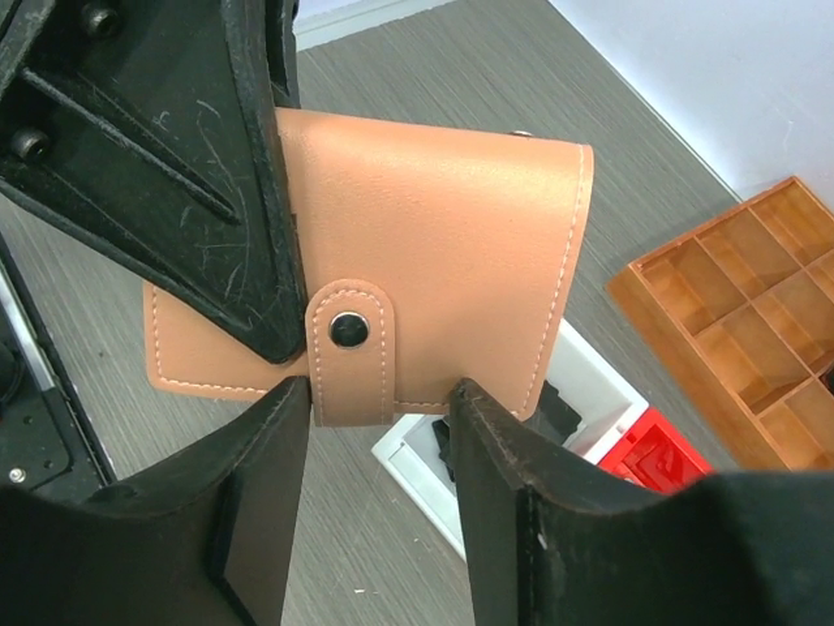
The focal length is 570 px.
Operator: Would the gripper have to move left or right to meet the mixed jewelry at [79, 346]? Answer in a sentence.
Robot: This photo doesn't show any mixed jewelry.
